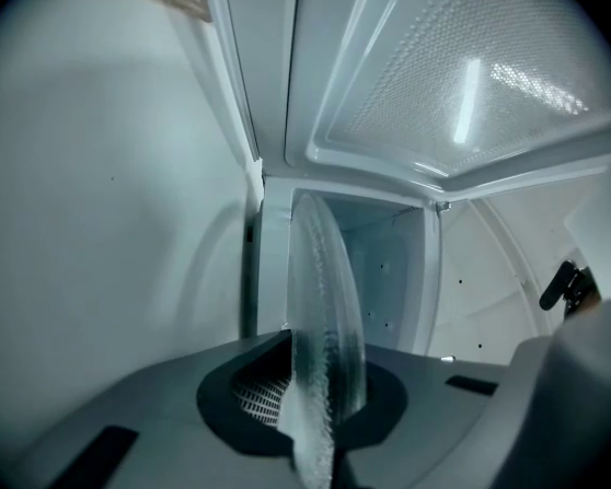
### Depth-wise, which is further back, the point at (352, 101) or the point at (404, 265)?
point at (404, 265)

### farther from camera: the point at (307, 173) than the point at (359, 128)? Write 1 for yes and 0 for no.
1

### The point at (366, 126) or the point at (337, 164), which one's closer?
point at (366, 126)

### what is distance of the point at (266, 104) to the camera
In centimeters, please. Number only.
6.5

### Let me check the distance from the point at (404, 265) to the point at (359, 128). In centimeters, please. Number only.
21.1

